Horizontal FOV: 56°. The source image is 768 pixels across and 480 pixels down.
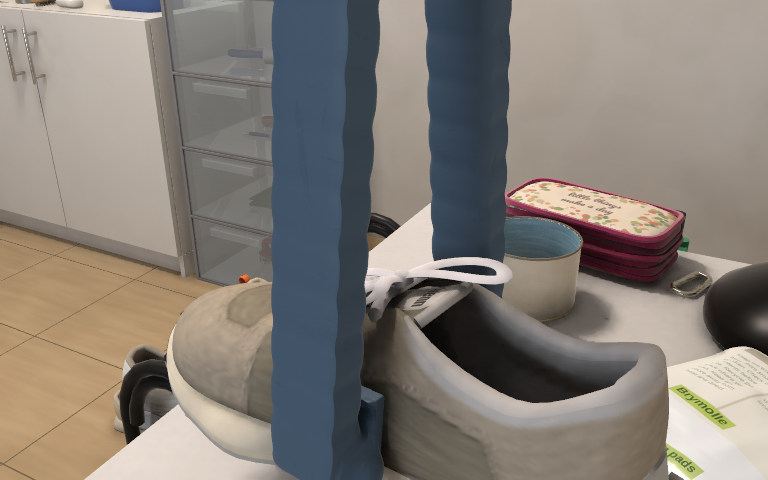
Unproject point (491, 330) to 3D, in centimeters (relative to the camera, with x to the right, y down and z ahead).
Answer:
(5.0, 4.2, 34.0)

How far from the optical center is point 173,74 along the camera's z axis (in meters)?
2.023

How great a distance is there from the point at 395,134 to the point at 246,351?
190.8cm

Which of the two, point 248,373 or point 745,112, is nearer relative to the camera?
point 248,373

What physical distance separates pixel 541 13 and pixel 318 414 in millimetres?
1776

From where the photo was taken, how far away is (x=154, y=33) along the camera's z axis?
1.999 m

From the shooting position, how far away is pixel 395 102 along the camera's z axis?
7.149ft

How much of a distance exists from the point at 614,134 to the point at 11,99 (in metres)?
1.880

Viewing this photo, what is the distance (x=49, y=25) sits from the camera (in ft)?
7.026

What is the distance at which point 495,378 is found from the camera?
0.360 metres

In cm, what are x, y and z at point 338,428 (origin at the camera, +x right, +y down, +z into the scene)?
(-1.8, 7.4, 28.4)

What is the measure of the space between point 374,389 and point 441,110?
0.419 ft

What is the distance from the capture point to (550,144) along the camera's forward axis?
1998 millimetres

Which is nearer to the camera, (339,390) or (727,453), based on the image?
(339,390)

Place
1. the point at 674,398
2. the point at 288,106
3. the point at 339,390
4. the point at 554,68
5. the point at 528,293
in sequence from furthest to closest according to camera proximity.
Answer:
the point at 554,68 > the point at 528,293 > the point at 674,398 > the point at 339,390 > the point at 288,106

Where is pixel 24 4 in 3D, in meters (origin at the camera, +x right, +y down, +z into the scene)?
(-1.121, -0.734, 2.263)

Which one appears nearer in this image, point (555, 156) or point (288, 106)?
point (288, 106)

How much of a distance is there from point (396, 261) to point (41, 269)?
2.031 m

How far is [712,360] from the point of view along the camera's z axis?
0.502m

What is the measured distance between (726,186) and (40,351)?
1.835 metres

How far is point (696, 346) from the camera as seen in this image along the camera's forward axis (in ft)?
1.832

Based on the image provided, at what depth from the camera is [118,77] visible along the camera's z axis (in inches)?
82.18

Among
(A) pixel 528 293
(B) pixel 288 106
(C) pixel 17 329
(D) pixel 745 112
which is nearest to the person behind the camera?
(B) pixel 288 106
